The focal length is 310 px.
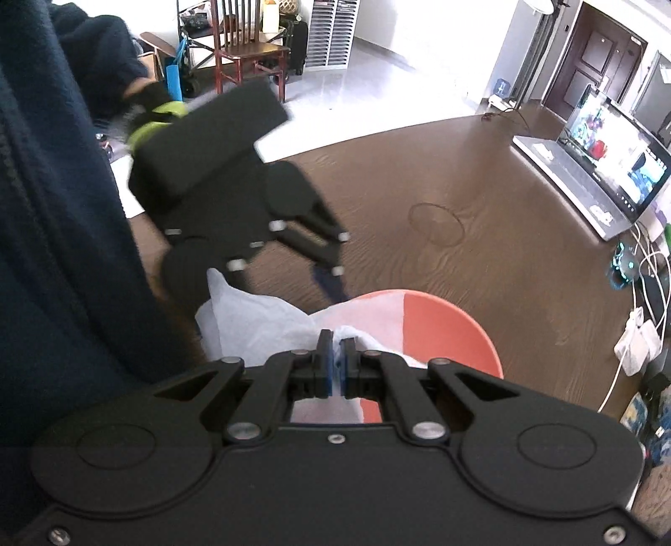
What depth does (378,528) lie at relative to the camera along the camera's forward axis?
0.03 m

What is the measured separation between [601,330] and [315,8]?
299.7 cm

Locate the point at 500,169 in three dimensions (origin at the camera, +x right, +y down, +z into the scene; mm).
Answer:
(311, -179, 513)

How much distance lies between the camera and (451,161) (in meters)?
0.49

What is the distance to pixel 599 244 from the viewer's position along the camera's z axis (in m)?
0.43

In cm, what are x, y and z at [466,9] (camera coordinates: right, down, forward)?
(128.9, -250.7, 211.2)

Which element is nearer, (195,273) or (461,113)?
(195,273)

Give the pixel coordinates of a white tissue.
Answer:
[260,323]

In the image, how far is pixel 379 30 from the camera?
2987mm

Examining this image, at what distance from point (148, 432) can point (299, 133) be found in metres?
2.05

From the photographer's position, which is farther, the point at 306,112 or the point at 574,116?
the point at 306,112

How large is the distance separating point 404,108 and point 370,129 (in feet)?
1.94

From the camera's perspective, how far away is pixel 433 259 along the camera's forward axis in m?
0.34

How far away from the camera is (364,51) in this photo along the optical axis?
10.825ft

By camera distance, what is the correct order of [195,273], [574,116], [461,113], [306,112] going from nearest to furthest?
[195,273] < [574,116] < [306,112] < [461,113]

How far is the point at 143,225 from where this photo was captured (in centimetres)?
31.2

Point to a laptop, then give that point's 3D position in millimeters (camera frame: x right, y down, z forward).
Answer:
(587, 167), at (657, -252, 591)

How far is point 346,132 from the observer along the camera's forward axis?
6.418 ft

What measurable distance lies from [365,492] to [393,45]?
3986 millimetres
